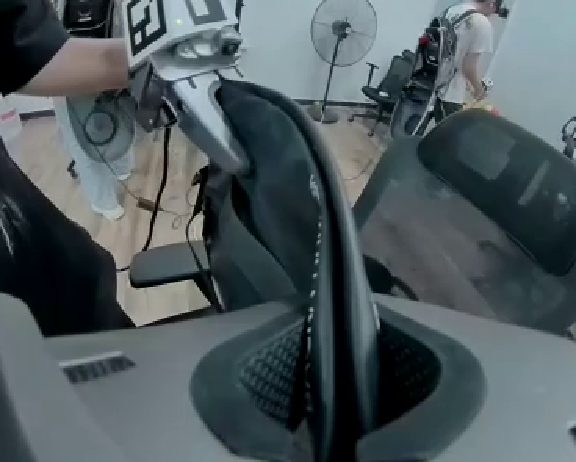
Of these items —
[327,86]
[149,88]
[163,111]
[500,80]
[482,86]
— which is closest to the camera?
[149,88]

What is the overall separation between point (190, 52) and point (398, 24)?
3.348 meters

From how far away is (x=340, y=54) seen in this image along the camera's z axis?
2.023 m

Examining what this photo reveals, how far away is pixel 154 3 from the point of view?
12.2 centimetres

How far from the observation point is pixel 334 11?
66.16 inches

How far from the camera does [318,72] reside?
242.9 cm

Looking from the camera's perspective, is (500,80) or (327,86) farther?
(327,86)

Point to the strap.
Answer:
[327,245]

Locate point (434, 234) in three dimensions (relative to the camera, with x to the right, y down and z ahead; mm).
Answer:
(303, 20, 441)

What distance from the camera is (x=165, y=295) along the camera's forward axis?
1269 millimetres

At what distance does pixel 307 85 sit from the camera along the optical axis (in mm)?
2536

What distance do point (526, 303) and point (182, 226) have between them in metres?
1.672

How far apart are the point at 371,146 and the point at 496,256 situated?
7.280 feet

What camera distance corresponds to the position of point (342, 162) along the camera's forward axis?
2026 millimetres

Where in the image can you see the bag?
(251, 205)

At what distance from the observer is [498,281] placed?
1.116ft

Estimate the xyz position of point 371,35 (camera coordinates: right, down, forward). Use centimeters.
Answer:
(78.4, -196.9, 174.9)

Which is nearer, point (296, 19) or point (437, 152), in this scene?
point (437, 152)

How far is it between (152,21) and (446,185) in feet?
1.765
